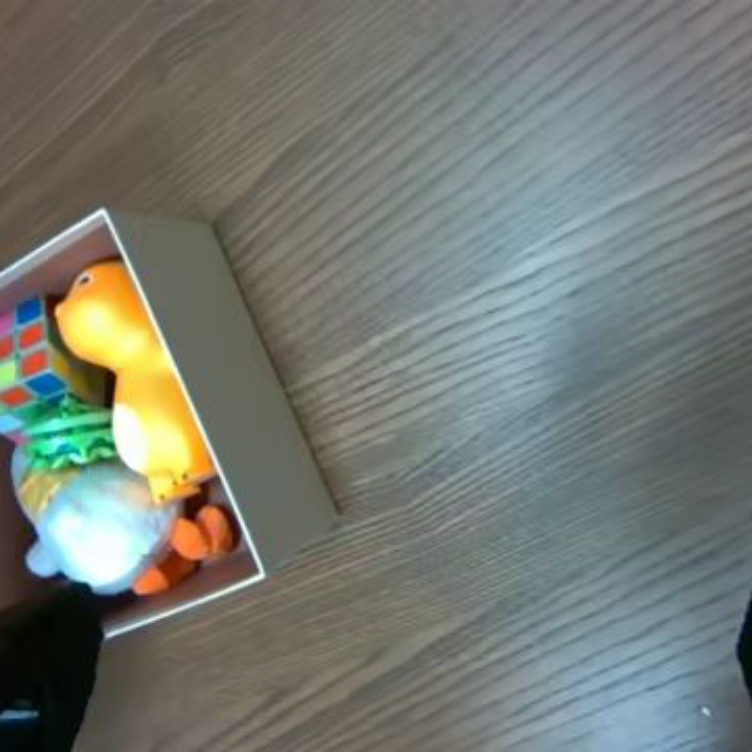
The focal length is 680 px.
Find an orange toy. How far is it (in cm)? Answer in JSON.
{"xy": [107, 326], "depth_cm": 36.0}
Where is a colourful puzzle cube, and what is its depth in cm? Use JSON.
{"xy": [19, 372], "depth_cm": 36.6}
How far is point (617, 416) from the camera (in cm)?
35.1
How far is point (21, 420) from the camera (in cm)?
38.0
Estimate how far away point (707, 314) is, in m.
0.333
